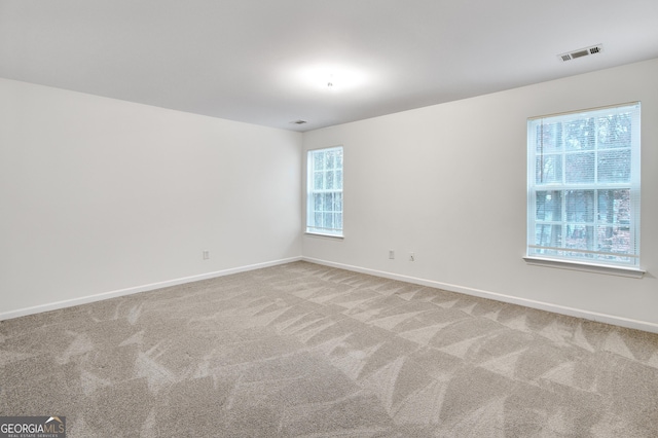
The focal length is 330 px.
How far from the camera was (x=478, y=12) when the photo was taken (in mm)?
2111

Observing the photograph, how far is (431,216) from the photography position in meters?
4.39

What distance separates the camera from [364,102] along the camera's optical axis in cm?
414

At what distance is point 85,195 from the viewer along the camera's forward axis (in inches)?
148

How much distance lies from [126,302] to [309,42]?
3.43 meters

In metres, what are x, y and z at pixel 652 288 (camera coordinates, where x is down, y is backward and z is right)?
(0.62, -2.91, 2.89)

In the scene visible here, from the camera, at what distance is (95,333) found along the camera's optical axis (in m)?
2.91

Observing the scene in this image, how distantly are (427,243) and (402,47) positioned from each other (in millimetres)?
2612

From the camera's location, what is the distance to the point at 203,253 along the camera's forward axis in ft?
15.8

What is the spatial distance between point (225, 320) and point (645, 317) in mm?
3906

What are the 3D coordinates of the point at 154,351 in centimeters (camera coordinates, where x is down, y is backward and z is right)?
(105, -259, -138)

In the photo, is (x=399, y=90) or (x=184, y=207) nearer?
(x=399, y=90)

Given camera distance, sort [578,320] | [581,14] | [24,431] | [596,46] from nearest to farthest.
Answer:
[24,431] < [581,14] < [596,46] < [578,320]

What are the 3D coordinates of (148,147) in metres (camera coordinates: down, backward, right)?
(-0.93, -4.22, -2.34)

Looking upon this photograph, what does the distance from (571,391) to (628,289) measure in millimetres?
1627

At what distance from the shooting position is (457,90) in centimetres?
368

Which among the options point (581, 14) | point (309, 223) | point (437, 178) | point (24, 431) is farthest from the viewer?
point (309, 223)

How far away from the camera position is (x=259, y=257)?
18.2 feet

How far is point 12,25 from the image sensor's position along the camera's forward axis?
2258mm

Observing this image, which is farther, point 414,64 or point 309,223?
point 309,223

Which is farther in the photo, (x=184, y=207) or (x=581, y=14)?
(x=184, y=207)

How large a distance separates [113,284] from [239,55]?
10.2 ft

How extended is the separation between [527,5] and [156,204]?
4354 mm
